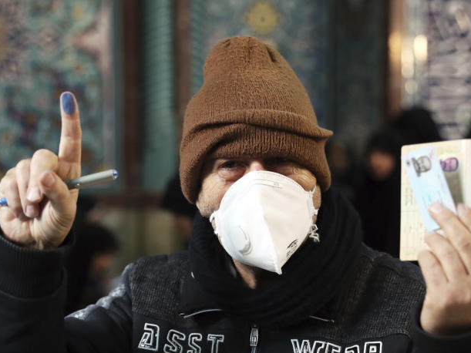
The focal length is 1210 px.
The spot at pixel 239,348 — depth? 1.69 m.
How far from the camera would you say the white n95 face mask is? 1.62 m.
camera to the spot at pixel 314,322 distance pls 1.68 m.
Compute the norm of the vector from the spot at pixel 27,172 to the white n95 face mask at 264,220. 0.32 m.
